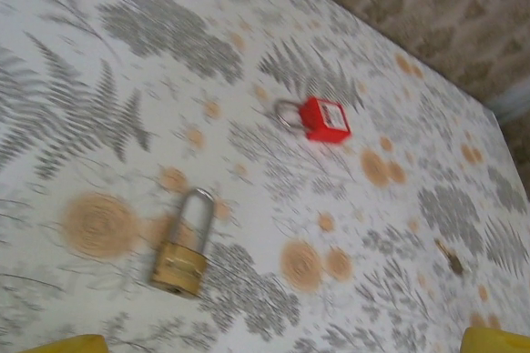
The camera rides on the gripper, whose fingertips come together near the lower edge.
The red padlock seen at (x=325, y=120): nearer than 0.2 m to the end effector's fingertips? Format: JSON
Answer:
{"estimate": false}
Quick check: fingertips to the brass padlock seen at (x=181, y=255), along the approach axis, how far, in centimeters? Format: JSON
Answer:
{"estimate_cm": 11.1}
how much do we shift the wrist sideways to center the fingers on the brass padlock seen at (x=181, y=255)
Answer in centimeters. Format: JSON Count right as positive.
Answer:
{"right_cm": -5.8}
